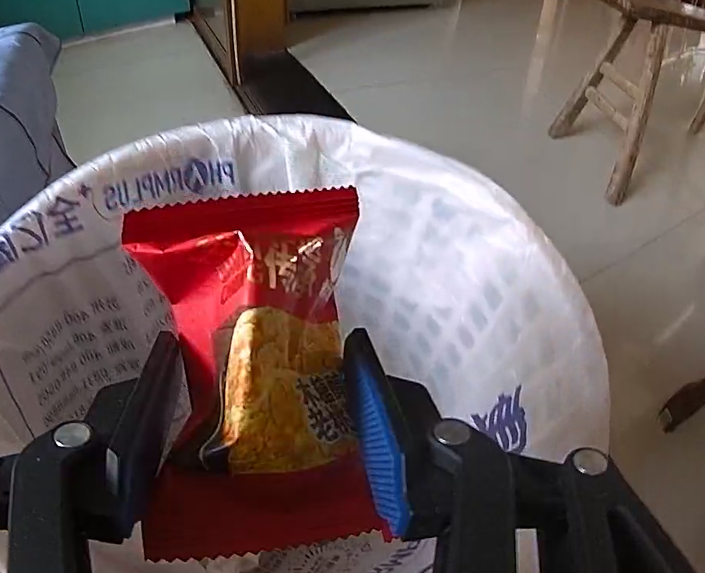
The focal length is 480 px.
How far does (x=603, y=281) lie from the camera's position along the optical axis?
2.826 ft

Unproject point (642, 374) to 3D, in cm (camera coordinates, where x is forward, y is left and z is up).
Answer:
(72.8, -51.8, -16.9)

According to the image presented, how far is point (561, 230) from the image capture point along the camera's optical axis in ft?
3.103

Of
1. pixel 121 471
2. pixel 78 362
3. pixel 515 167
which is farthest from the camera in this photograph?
pixel 515 167

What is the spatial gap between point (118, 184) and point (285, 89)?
42.82 inches

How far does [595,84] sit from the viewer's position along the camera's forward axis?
1017 millimetres

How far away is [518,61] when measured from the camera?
1.514 metres

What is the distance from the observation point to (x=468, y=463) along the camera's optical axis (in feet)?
0.249

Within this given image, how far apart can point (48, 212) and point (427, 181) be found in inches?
7.87

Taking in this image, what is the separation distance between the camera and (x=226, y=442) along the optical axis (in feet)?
0.306

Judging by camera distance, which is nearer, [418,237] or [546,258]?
[546,258]

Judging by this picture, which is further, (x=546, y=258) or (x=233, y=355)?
(x=546, y=258)

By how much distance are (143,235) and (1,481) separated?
0.065 metres

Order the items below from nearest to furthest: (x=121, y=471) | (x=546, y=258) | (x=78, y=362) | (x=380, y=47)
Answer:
1. (x=121, y=471)
2. (x=546, y=258)
3. (x=78, y=362)
4. (x=380, y=47)

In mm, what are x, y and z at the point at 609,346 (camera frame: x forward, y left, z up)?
(765, -462, -117)

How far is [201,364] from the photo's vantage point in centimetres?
10.5

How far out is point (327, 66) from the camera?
1339mm

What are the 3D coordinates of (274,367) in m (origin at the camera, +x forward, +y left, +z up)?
(0.100, 0.016, -0.017)

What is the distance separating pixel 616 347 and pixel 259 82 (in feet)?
3.617

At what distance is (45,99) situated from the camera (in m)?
0.340

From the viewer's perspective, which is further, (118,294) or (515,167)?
(515,167)

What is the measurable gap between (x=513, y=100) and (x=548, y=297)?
4.229ft

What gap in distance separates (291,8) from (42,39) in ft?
4.564
